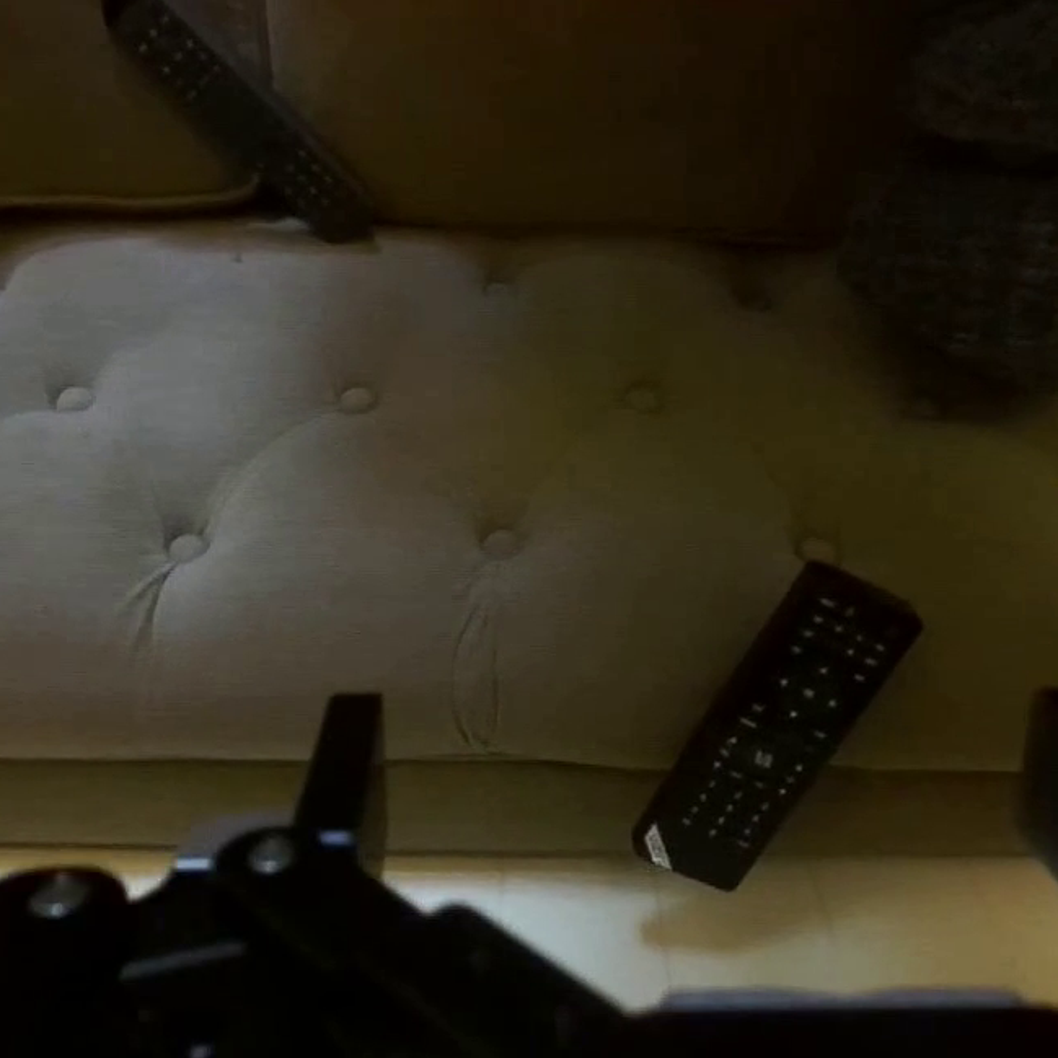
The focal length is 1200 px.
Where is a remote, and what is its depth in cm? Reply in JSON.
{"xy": [778, 726], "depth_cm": 52.4}
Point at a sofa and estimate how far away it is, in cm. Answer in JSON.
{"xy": [577, 124], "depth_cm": 70.0}
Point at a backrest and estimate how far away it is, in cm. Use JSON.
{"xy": [66, 113], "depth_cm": 70.8}
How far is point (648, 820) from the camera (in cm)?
55.0
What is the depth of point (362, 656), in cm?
55.1
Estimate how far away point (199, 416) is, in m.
0.655
